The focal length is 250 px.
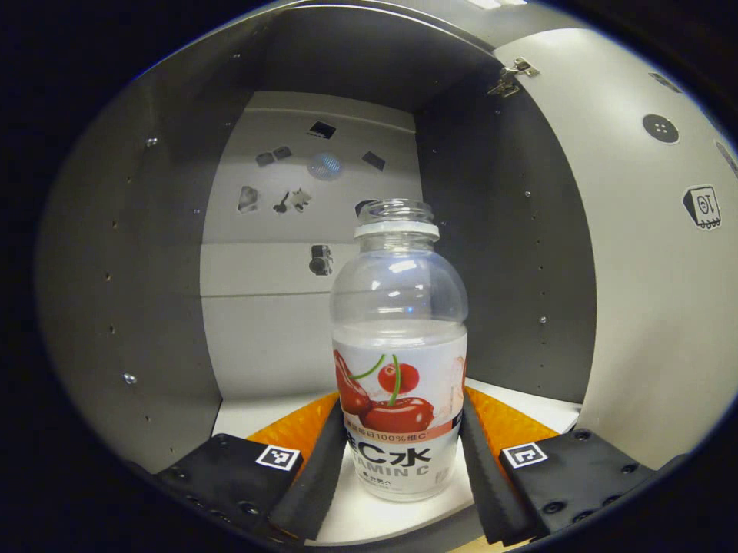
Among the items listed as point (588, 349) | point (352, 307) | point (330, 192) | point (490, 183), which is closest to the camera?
point (352, 307)

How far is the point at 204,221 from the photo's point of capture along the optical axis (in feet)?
0.908

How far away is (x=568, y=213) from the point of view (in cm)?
17.1

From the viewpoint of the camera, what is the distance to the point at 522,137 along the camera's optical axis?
20.5 cm

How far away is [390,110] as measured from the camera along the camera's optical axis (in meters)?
0.413

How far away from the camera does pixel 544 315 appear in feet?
0.662

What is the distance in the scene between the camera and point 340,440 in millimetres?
99

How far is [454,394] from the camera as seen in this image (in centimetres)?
9.1

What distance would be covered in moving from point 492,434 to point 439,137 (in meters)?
0.469

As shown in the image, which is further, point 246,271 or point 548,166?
point 246,271

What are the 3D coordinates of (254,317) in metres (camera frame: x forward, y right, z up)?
(0.291, -0.153, -0.060)

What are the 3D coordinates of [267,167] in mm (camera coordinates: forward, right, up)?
(318, -161, 187)

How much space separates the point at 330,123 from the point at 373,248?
0.407 m

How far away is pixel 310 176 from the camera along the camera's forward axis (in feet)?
1.119

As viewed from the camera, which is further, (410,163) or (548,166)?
(410,163)

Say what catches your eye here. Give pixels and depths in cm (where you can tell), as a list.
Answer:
- shelf (364, 522)
- pale back panel (271, 307): 30.0 cm
- cabinet (141, 269)
- bottle (399, 361): 8.4 cm

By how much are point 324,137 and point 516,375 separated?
1.644ft

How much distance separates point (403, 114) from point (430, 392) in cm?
57.6
